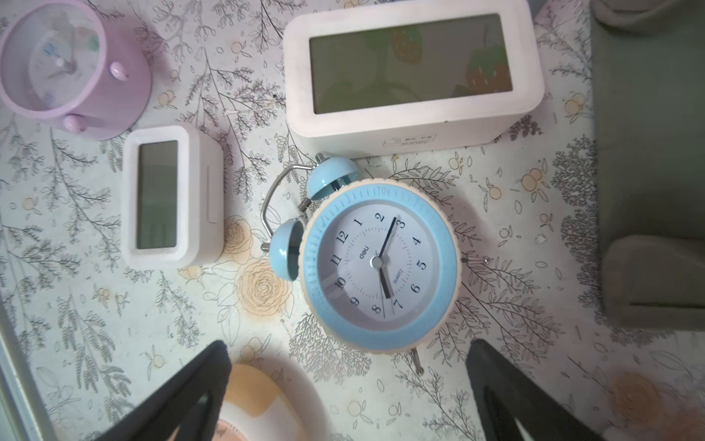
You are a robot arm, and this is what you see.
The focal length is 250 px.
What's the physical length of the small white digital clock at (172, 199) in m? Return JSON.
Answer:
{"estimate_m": 0.085}
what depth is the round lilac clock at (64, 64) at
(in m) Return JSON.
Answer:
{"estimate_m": 0.173}
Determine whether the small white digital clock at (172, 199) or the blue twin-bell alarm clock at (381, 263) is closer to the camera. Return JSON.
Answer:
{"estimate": "blue twin-bell alarm clock"}
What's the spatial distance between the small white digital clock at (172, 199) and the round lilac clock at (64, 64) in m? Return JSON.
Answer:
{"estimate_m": 0.126}
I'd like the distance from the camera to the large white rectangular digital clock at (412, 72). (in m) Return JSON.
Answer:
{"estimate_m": 0.138}
